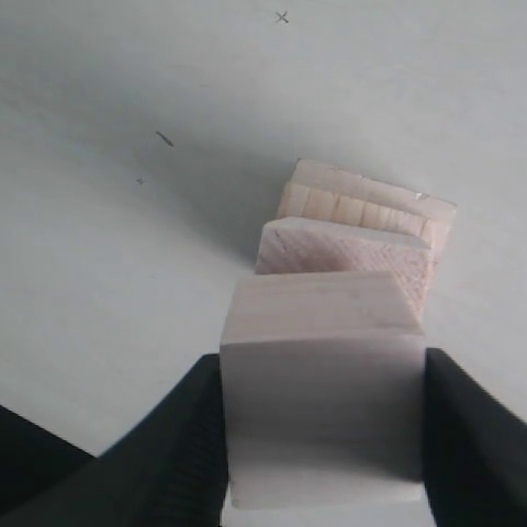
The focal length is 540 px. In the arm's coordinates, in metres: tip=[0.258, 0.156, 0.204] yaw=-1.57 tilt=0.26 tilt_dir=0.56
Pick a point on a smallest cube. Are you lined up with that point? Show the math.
Smallest cube: at (323, 384)
Spot straight below the gripper: (320, 393)
Offset right in the picture: about 0.002 m
Offset up in the picture: about 0.007 m
Picture right, in the arm's axes = (cos(yaw), sin(yaw)) = (cos(-1.57), sin(-1.57)) = (0.001, -1.000)
Picture up, in the arm's axes = (-sin(yaw), cos(yaw)) = (1.000, 0.001)
Move = offset right * picture right + offset up * picture up = 0.002 * (0.001, -1.000) + 0.007 * (1.000, 0.001) = (0.007, -0.002) m
Target = tip + move = (0.258, 0.156) + (0.007, -0.002) = (0.265, 0.154) m
Distance to move = sqrt(0.007^2 + (-0.002)^2) = 0.007 m
Lined up (within 0.02 m)? 0.007 < 0.02, so yes
